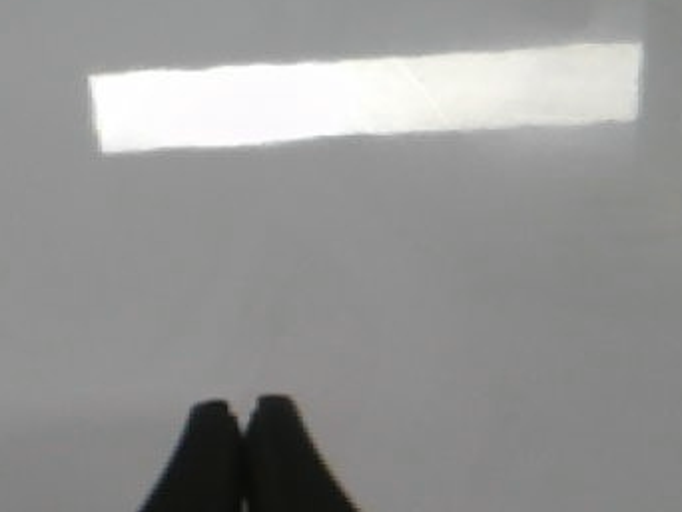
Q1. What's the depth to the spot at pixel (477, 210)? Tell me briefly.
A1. Its depth is about 0.222 m.

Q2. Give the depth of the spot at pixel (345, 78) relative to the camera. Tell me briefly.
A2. It's 0.218 m away.

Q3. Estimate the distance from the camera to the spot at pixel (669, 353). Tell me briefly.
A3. Roughly 0.223 m.

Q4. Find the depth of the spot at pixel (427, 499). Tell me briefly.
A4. It's roughly 0.209 m from the lens.

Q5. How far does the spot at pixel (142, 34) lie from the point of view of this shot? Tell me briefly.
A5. Close to 0.214 m.

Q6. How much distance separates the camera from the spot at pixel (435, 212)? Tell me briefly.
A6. It's roughly 0.221 m from the lens.

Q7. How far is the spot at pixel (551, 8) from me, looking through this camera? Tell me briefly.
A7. The spot at pixel (551, 8) sits about 0.224 m away.

